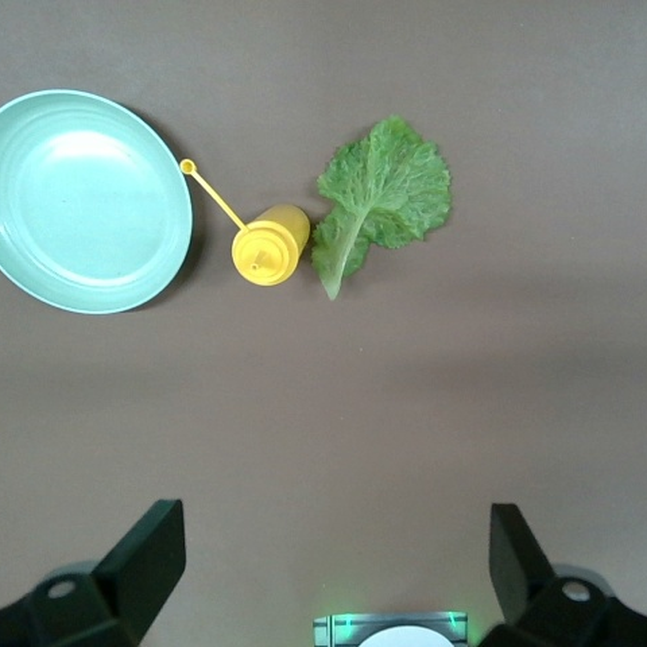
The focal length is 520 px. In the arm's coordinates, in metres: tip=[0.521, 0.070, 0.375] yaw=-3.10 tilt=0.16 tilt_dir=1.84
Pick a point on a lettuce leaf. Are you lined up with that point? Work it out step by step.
Lettuce leaf: at (384, 200)
Going straight down, the gripper lands at: (347, 283)
Gap right in the image ≈ 0.036 m
Gap up in the image ≈ 0.083 m
Image right, in the arm's axes = (cos(yaw), sin(yaw)) = (cos(-3.10), sin(-3.10)) = (-0.999, -0.042)
Image up, in the arm's axes = (-sin(yaw), cos(yaw)) = (0.042, -0.999)
Move = gap right × image right + gap up × image up = 0.036 × (-0.999, -0.042) + 0.083 × (0.042, -0.999) = (-0.032, -0.084) m
New position = tip + move = (0.521, 0.070) + (-0.032, -0.084) = (0.489, -0.014) m
Distance to move = √((-0.032)² + (-0.084)²) = 0.090 m
Lined up (within 0.02 m)? 0.090 ≥ 0.02, so no
